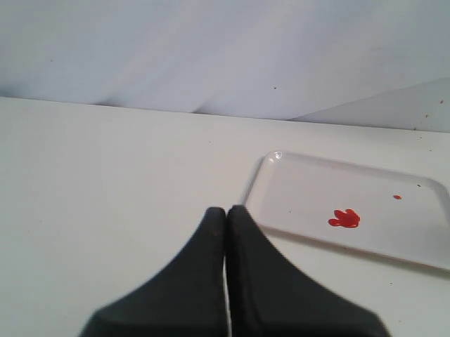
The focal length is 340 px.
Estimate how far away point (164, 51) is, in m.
0.598
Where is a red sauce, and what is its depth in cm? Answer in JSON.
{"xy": [349, 219], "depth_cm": 42.2}
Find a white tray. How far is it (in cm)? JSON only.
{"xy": [297, 192], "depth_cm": 46.5}
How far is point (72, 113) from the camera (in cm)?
66.2
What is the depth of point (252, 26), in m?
0.556
